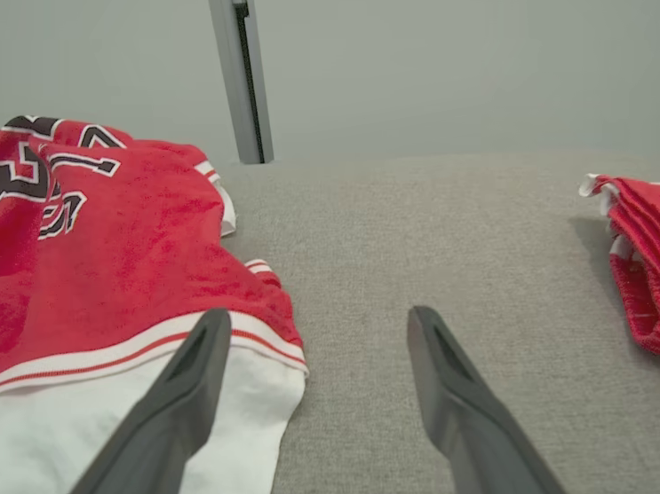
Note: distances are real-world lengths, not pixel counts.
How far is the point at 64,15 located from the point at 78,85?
4.28 inches

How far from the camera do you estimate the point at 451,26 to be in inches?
28.31

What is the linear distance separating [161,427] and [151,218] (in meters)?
0.19

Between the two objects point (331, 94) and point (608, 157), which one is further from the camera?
point (331, 94)

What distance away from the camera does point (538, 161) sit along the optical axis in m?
0.45

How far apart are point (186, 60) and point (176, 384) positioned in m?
0.78

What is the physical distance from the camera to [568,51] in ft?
2.42

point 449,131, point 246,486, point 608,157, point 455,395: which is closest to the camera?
point 455,395

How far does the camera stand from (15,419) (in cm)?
16.4

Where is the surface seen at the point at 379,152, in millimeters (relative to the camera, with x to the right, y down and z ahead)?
(90, -173, 830)

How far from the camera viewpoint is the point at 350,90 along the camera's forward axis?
30.40 inches

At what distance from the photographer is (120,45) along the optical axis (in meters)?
0.73

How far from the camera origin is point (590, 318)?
240 millimetres

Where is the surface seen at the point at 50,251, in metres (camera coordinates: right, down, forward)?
(-0.156, 0.002, 0.236)

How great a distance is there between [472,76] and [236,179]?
0.51 metres

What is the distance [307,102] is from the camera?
783 mm

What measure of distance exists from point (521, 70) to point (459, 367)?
78.9 centimetres

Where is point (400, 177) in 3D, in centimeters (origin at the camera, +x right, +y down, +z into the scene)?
(6.4, -6.3, 41.6)

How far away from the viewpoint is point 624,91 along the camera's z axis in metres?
0.77

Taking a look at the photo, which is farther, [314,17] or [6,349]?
[314,17]

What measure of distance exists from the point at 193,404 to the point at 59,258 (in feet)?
0.65

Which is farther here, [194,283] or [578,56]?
[578,56]

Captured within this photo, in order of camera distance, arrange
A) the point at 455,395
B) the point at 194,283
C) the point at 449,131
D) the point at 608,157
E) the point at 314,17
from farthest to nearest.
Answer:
the point at 449,131 > the point at 314,17 > the point at 608,157 > the point at 194,283 > the point at 455,395
